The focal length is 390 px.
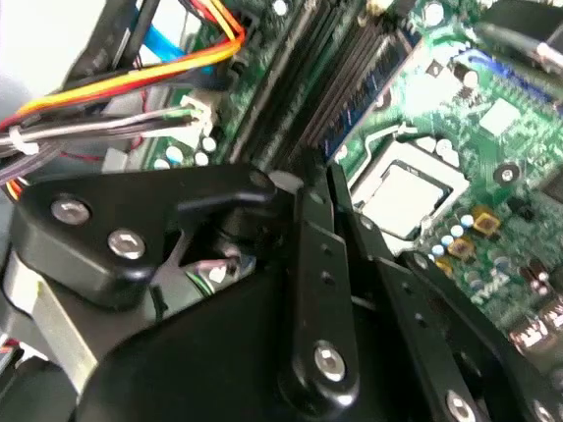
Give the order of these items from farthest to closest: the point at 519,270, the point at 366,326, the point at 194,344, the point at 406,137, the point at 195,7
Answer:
the point at 519,270, the point at 406,137, the point at 195,7, the point at 366,326, the point at 194,344

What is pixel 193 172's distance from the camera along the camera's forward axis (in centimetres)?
10.6

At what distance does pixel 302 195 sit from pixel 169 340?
7.1 centimetres

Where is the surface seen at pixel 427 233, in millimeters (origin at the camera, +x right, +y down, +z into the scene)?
(76, 11, 201)

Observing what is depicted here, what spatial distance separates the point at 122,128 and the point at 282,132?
7.0cm

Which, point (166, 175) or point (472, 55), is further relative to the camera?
point (472, 55)

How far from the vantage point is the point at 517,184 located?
0.616ft

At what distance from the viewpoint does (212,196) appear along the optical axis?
0.103 m

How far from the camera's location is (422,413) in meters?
0.067

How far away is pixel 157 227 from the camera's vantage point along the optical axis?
8.3 cm

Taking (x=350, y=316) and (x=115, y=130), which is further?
(x=115, y=130)

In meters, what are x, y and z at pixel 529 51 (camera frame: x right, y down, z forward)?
(0.065, -0.042, 0.100)

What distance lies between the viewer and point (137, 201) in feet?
0.285

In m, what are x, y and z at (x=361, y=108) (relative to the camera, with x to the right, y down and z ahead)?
(0.032, -0.042, 0.157)

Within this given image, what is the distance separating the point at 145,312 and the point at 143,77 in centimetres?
7.8

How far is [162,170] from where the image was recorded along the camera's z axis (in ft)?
0.330

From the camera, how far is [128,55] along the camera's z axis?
0.396ft

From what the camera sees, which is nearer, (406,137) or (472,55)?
(472,55)

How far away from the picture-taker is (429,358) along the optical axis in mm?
76

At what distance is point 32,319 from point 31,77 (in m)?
0.160

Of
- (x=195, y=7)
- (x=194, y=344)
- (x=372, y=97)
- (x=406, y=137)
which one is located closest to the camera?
(x=194, y=344)

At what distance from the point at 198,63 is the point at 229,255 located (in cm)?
6.4

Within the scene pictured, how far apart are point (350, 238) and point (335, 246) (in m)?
0.020
